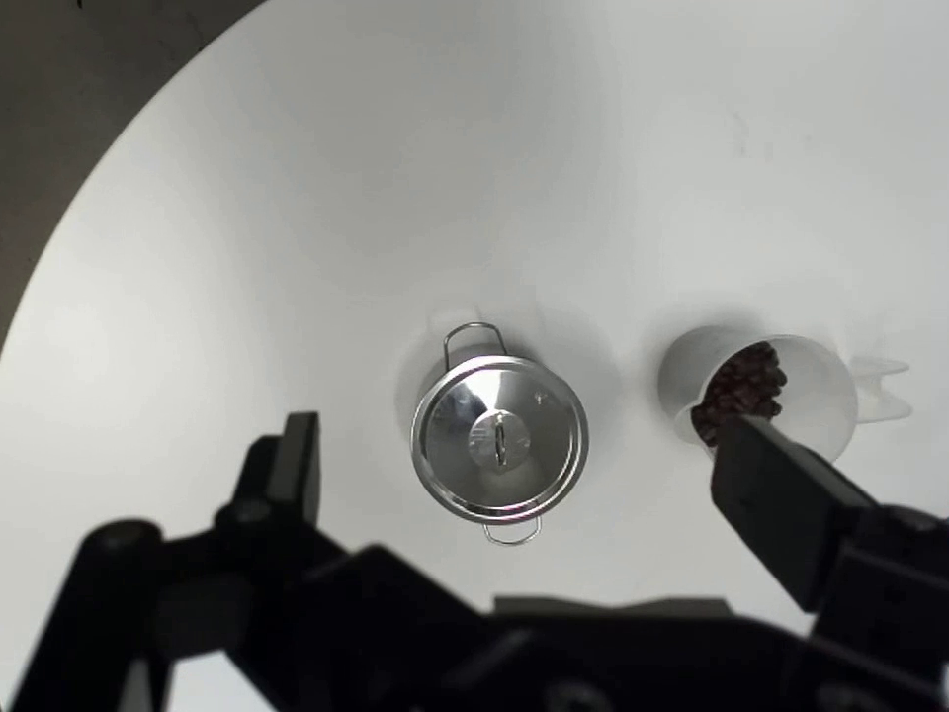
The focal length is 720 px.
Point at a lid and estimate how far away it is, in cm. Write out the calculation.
Position in the image: (453, 444)
Edges: (430, 385), (567, 494)
Apparent span = √((567 - 430)² + (494 - 385)²) = 175 px
True span ≈ 10.1 cm
Distance = focal length · true span / apparent span = 720 · 10.1 / 175 = 41.6 cm
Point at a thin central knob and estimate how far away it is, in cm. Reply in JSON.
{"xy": [499, 439], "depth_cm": 41.9}
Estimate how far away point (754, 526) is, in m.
0.146
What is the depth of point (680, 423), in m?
0.436
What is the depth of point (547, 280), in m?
0.470
